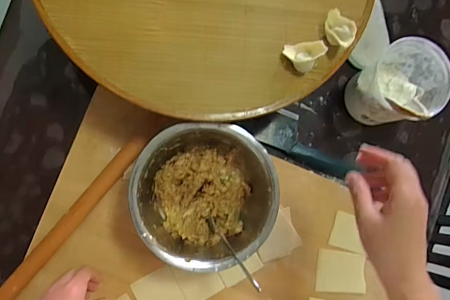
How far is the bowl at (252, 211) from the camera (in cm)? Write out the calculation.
Edges: (127, 197), (279, 197)
Real span ≈ 21.6 cm
Span in pixels = 279 - 127 = 152 px
Focal length ≈ 340 px
Depth = focal length × real span / span in pixels = 340 × 21.6 / 152 = 48.3 cm
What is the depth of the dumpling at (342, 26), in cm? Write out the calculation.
Edges: (336, 8), (336, 46)
Real span ≈ 4.9 cm
Span in pixels = 46 - 8 = 38 px
Depth = focal length × real span / span in pixels = 340 × 4.9 / 38 = 43.8 cm
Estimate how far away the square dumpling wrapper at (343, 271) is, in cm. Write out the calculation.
Edges: (316, 271), (364, 271)
Real span ≈ 7.7 cm
Span in pixels = 364 - 316 = 48 px
Depth = focal length × real span / span in pixels = 340 × 7.7 / 48 = 54.5 cm
